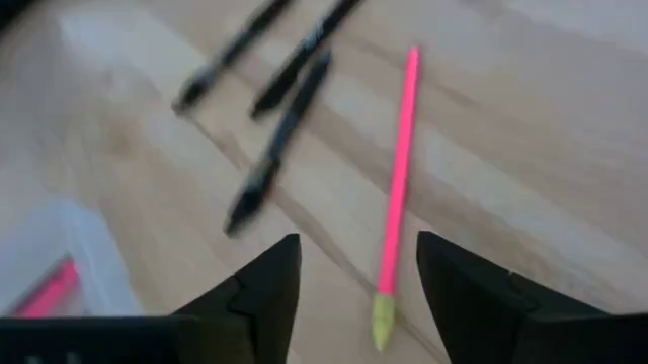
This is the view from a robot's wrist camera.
**If you want to line up with the pink pencil at (383, 301), is it a left or a right move?
(A) right
(B) left**
(A) right

**In the image seen by the wrist camera, must the arm shift upward or downward to aim at the pink pencil at (383, 301)?
(A) down
(B) up**
(A) down

**What advance is still needed to bring the fingertips level with the pink pencil at (383, 301)?
(A) 3.6 cm
(B) 7.3 cm
(C) 29.9 cm
(D) 14.8 cm**
(A) 3.6 cm

